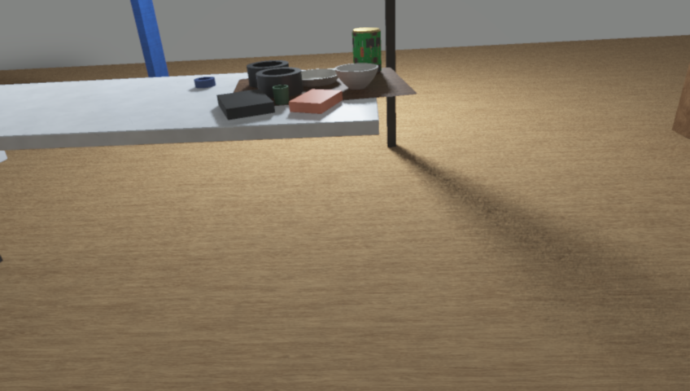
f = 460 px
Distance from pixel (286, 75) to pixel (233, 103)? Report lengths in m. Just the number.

0.158

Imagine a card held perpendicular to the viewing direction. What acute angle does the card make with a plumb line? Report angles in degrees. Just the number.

26

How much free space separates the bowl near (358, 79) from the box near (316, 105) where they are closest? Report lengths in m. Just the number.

0.068

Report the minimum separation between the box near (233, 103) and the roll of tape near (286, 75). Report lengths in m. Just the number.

0.011

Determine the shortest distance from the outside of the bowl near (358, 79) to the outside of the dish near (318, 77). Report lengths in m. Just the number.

0.027

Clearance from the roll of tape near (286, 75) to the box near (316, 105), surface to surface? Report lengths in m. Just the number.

0.058

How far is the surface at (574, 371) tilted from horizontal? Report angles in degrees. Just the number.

0

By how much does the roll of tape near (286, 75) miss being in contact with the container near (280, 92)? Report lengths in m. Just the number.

0.031

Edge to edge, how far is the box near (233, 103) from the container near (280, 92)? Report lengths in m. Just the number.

0.016

